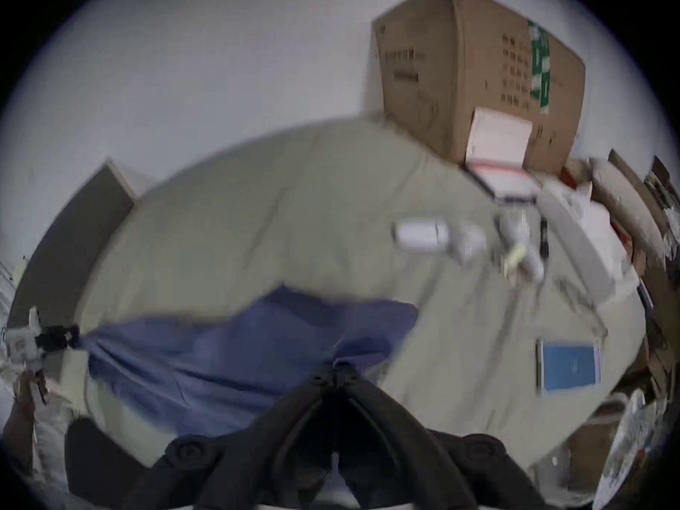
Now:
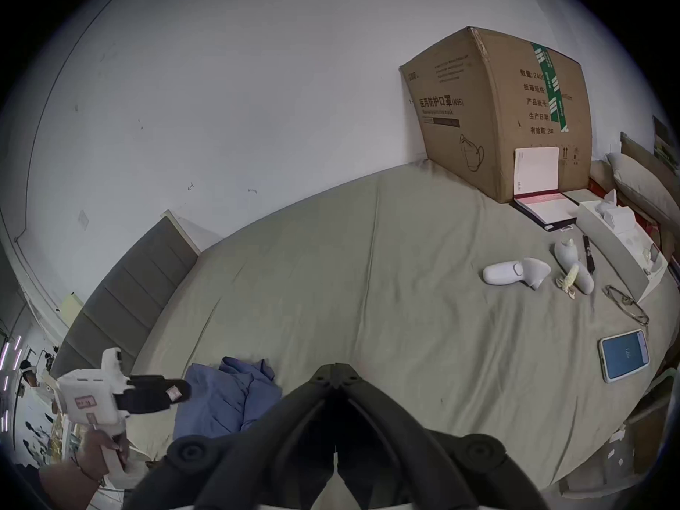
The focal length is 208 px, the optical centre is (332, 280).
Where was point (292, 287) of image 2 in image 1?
[196, 233]
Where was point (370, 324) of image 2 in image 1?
[252, 275]
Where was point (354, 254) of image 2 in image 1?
[263, 199]
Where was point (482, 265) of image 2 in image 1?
[396, 219]
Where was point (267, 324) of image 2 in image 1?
[167, 272]
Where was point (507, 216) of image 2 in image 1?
[449, 176]
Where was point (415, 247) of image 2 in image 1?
[327, 195]
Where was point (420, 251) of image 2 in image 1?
[331, 200]
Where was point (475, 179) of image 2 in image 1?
[425, 137]
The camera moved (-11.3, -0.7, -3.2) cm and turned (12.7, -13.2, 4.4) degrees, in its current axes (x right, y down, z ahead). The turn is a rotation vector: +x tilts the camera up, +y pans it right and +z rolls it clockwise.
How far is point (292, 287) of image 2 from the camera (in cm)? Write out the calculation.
Same point in image 1: (196, 233)
Lens distortion: too large to triangulate
Estimated depth ≈ 51.6 cm
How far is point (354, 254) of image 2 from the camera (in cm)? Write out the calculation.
Same point in image 1: (263, 199)
Lens distortion: too large to triangulate
Estimated depth ≈ 51.2 cm
